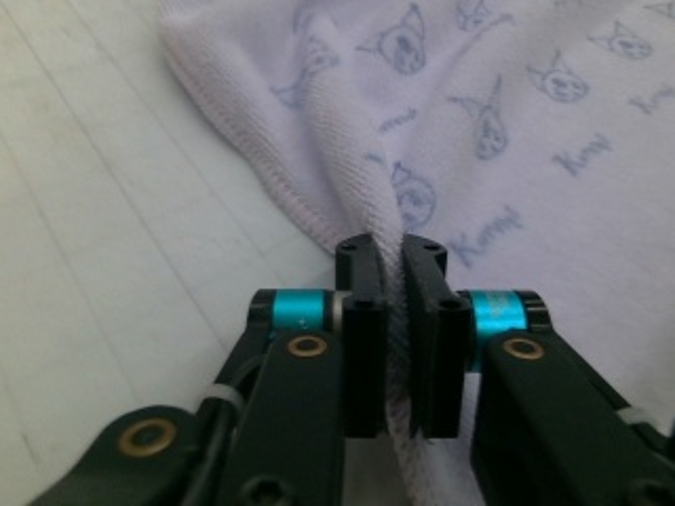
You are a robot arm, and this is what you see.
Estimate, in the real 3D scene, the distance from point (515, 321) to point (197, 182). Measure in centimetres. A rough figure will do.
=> 9 centimetres
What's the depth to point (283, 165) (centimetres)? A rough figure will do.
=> 12 centimetres
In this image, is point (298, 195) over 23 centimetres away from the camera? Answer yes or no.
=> no
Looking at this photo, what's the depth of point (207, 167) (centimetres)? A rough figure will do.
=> 13 centimetres
